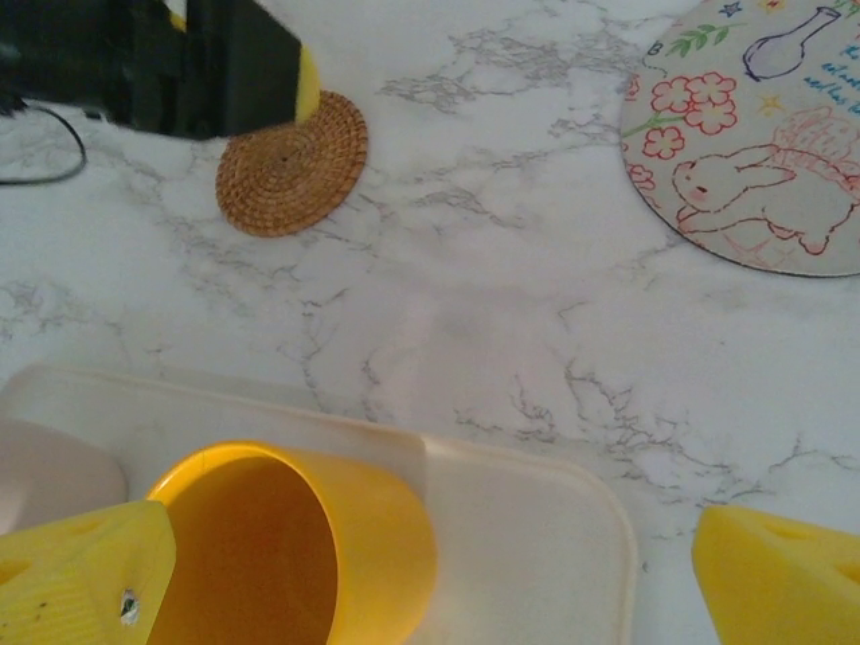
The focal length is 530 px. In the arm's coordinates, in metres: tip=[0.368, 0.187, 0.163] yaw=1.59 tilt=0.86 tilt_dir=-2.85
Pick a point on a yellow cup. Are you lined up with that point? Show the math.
Yellow cup: at (303, 551)
Spot straight below the gripper: (536, 538)
Error right in the picture: about -0.104 m
Error up in the picture: about -0.006 m
Picture right, in the arm's axes = (cos(yaw), sin(yaw)) = (cos(1.59), sin(1.59)) = (-0.019, 1.000)
Picture up, in the arm's axes = (-sin(yaw), cos(yaw)) = (-1.000, -0.019)
Move = error right * picture right + error up * picture up = -0.104 * (-0.019, 1.000) + (-0.006) * (-1.000, -0.019) = (0.008, -0.104) m
New position = tip + move = (0.368, 0.187) + (0.008, -0.104) = (0.376, 0.083) m
Length of the move = sqrt(0.008^2 + (-0.104)^2) = 0.104 m
Lined up (within 0.02 m)? 0.104 >= 0.02, so no
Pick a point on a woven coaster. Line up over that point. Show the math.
Woven coaster: at (292, 163)
Spot straight below the gripper: (536, 538)
Error right in the picture: about -0.134 m
Error up in the picture: about 0.219 m
Picture right, in the arm's axes = (cos(yaw), sin(yaw)) = (cos(1.59), sin(1.59)) = (-0.019, 1.000)
Picture up, in the arm's axes = (-sin(yaw), cos(yaw)) = (-1.000, -0.019)
Move = error right * picture right + error up * picture up = -0.134 * (-0.019, 1.000) + 0.219 * (-1.000, -0.019) = (-0.216, -0.138) m
New position = tip + move = (0.368, 0.187) + (-0.216, -0.138) = (0.152, 0.049) m
Length of the move = sqrt((-0.216)^2 + (-0.138)^2) = 0.256 m
Already lined up (within 0.02 m)? 0.256 >= 0.02, so no
